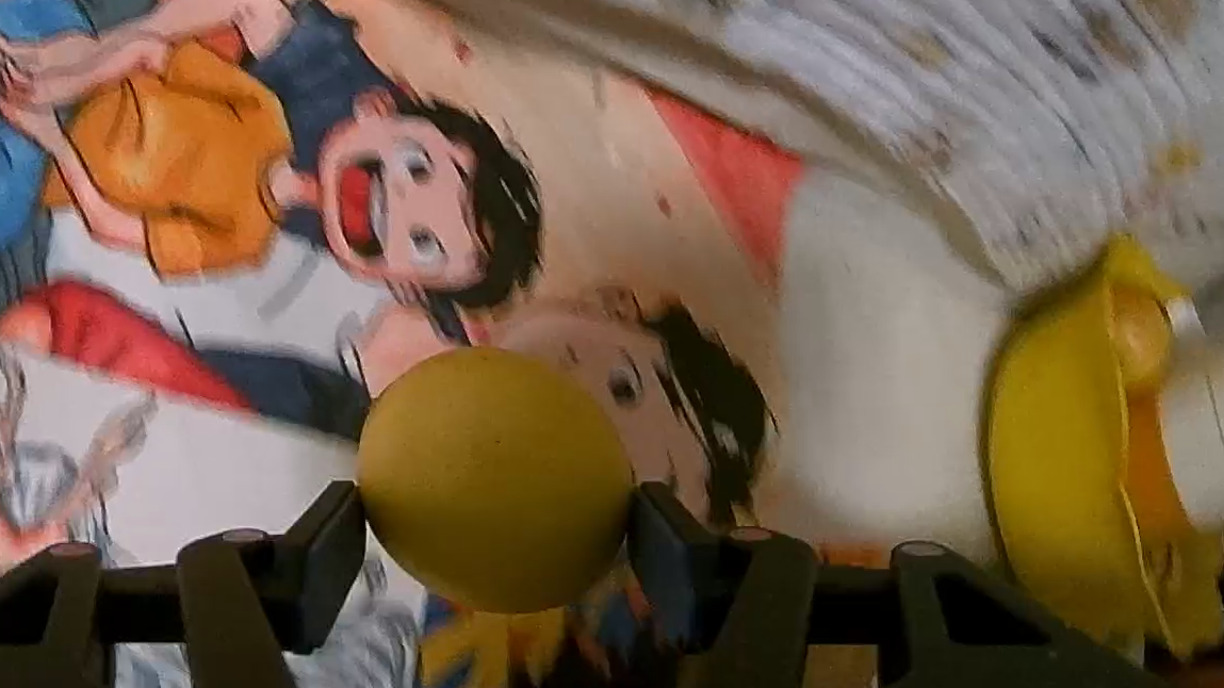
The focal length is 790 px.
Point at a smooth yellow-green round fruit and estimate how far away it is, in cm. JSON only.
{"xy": [491, 473], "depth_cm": 14.1}
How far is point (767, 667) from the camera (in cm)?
6.9
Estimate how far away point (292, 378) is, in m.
0.213
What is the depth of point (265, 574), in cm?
10.4
